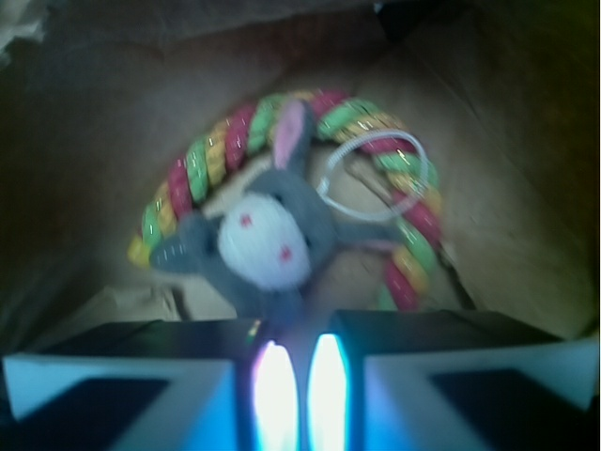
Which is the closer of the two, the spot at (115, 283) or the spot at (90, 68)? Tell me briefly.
Looks like the spot at (90, 68).

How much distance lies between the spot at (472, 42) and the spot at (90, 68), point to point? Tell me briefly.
approx 138 millimetres

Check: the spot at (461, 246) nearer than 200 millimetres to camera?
yep

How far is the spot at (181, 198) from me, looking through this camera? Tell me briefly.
Looks like 120 millimetres.

